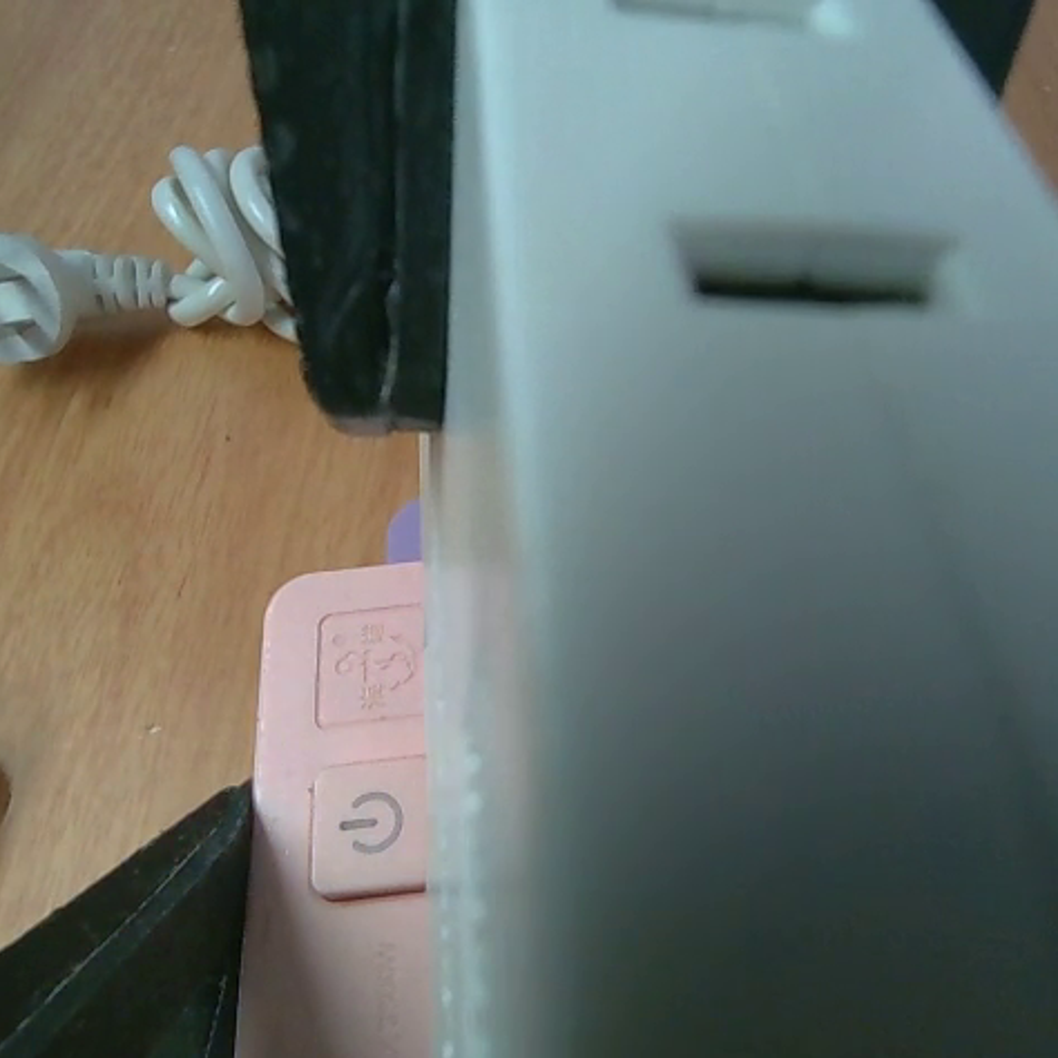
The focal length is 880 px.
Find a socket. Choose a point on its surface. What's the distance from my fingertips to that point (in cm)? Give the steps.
Where the fingertips would meet: at (566, 840), depth ≈ 9.5 cm
Socket: at (356, 771), depth ≈ 8.6 cm
Forward = object depth - fingertip depth = 8.6 - 9.5 = -0.9 cm
Right of the fingertips ≈ -2.1 cm
Down from the fingertips ≈ -1.0 cm
Straight-line distance = √(forward² + right² + down²) = √((-0.9)² + (-2.1)² + (-1.0)²) = 2.5 cm
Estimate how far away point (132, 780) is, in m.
0.178
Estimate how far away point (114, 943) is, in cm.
6.3
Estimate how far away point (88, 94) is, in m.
0.319
